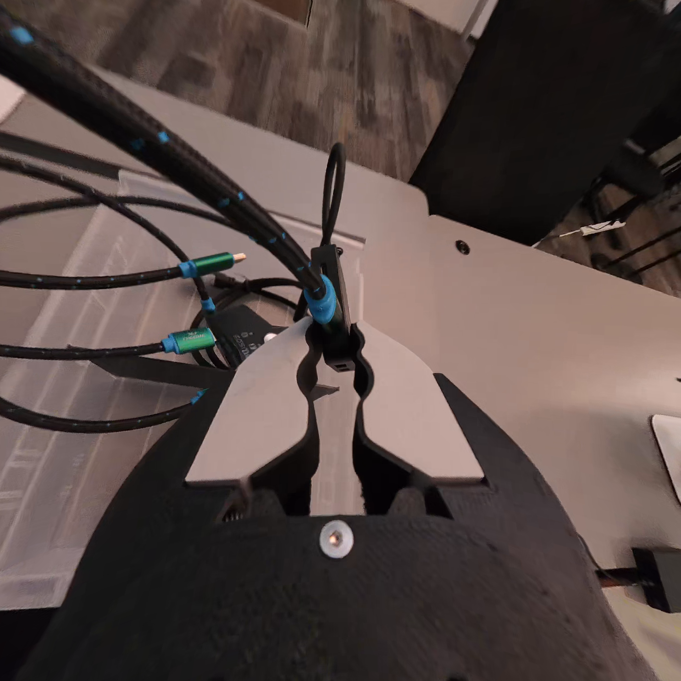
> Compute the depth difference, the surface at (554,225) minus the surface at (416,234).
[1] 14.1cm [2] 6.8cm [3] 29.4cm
3
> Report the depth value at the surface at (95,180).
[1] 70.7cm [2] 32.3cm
2
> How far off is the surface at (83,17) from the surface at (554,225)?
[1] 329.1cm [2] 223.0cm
2
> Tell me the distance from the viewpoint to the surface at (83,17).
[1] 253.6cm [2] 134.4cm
2
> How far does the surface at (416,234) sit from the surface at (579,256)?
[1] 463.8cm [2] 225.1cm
2
